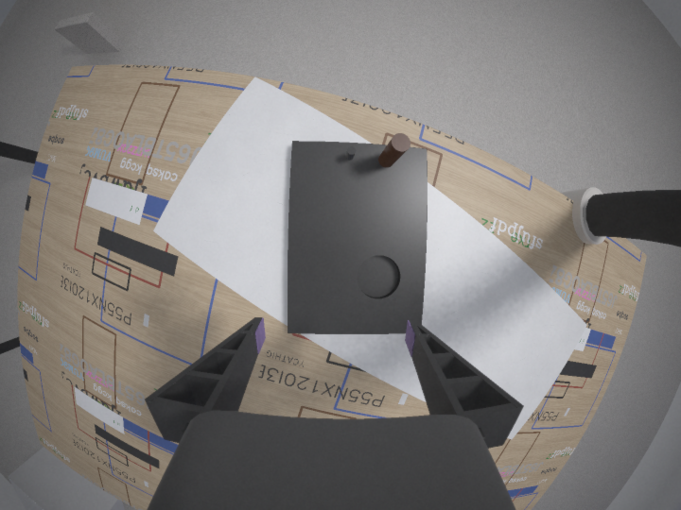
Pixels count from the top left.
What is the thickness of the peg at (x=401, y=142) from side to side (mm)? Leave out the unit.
18
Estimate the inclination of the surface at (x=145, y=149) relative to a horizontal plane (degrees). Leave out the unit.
0
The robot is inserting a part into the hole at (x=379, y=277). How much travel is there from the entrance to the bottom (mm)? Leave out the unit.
10
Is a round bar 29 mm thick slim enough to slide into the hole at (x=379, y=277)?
Yes
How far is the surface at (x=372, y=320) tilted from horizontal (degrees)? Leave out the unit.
0
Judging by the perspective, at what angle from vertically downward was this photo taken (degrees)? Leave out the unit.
5
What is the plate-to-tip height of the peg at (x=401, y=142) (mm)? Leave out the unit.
65
